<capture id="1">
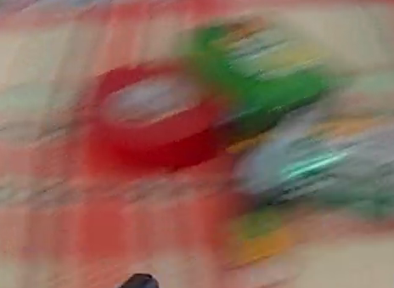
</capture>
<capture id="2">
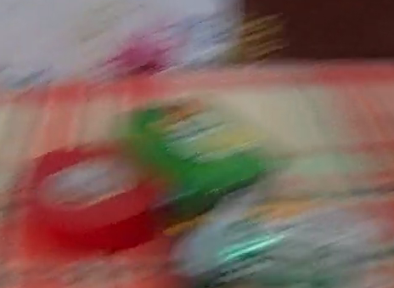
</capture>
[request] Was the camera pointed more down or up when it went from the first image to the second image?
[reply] up
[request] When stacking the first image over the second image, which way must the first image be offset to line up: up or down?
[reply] down
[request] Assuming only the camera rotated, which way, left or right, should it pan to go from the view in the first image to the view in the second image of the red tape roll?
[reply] right
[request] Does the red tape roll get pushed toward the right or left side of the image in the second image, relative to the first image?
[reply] left
